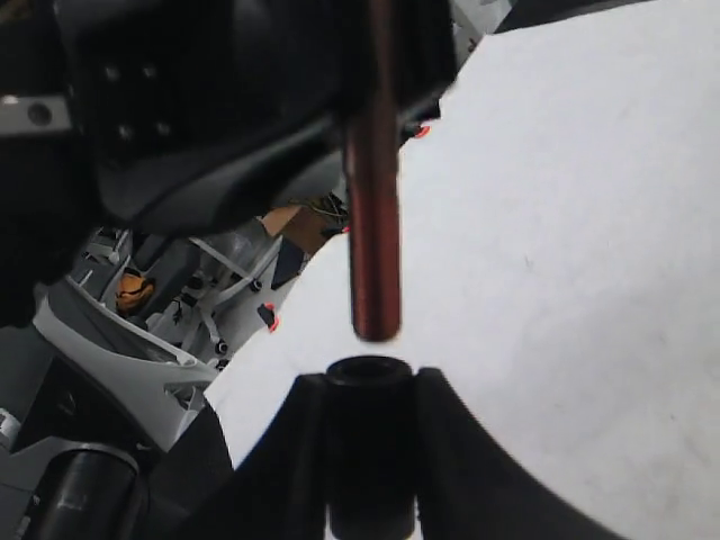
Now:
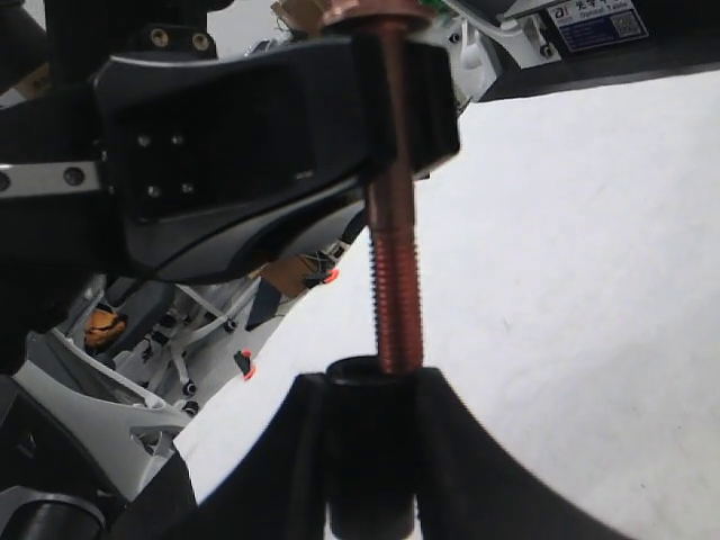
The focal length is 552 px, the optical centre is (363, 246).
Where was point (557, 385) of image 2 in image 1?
[581, 320]
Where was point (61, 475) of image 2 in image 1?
[102, 431]
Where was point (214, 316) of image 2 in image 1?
[239, 277]
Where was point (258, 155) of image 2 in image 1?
moved
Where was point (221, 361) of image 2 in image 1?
[248, 320]
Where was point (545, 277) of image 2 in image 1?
[567, 212]
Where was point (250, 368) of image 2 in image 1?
[274, 320]
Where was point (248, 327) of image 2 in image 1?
[273, 286]
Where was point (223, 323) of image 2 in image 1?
[249, 283]
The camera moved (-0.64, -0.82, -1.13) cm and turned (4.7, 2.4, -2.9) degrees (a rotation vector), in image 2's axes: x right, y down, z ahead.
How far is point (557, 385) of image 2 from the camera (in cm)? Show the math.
Same point in image 1: (581, 320)
Lens distortion: small
With the camera's turn undone = (581, 320) rotated by (-4.7, -2.4, 2.9) degrees = (553, 376)
Parallax in y = 376 - 385 = -9 px, too small to triangulate
Estimated depth ≈ 35.7 cm
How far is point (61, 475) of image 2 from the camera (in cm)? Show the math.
Same point in image 1: (102, 431)
Lens distortion: small
With the camera's turn undone = (102, 431) rotated by (-4.7, -2.4, 2.9) degrees = (54, 473)
Parallax in x = 54 - 61 = -7 px, too small to triangulate
Estimated depth ≈ 98.7 cm
